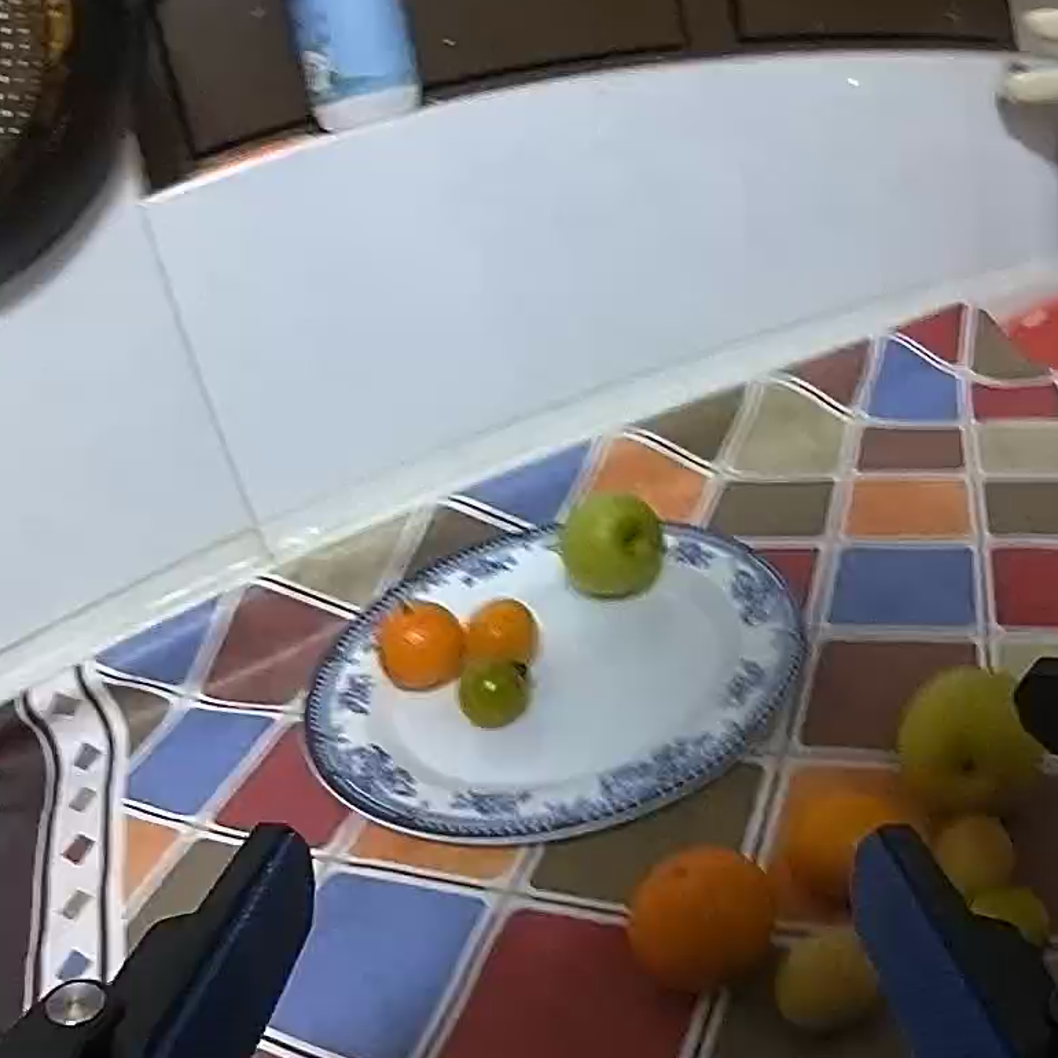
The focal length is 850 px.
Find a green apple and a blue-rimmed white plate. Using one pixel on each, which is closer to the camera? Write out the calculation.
Green apple: pixel (614, 544), depth ~ 38.3 cm
Blue-rimmed white plate: pixel (591, 702), depth ~ 34.3 cm
Comparison: 34.3 < 38.3
Answer: blue-rimmed white plate
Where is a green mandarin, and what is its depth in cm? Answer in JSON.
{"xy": [491, 691], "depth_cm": 33.3}
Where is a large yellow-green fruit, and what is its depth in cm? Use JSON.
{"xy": [966, 738], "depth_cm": 23.1}
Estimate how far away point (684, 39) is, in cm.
48.4
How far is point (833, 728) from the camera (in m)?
0.302
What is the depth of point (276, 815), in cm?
32.5
